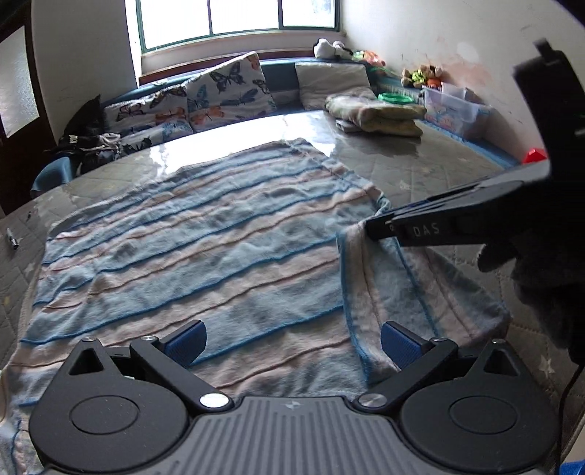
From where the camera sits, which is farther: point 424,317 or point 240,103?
point 240,103

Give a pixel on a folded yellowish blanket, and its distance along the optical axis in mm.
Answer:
[377, 113], 417 mm

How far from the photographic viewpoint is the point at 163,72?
62.14 inches

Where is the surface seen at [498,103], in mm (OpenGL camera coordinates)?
(1266, 950, -1123)

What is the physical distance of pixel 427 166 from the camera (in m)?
0.351

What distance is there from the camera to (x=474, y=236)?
10.2 centimetres

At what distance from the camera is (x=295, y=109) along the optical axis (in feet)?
5.432

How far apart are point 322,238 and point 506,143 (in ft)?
5.707

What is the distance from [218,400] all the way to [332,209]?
22.8 centimetres

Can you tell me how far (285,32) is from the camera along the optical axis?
1.942 m

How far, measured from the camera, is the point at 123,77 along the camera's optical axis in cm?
128.8

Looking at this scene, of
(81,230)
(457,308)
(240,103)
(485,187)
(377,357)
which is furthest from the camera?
(240,103)

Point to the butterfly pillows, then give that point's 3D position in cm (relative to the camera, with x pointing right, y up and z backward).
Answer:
[219, 91], at (-48.1, 106.9, -148.0)

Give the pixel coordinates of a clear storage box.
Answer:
[457, 106]

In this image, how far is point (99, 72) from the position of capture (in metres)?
1.163

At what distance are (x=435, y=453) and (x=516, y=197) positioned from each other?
0.348ft

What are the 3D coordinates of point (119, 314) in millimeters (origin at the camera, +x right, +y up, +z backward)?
(-143, -47, -187)

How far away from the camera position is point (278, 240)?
0.236 m

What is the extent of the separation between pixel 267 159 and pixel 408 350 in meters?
0.322

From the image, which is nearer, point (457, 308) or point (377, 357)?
point (377, 357)

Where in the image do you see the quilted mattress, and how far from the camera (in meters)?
(431, 164), 0.358 meters
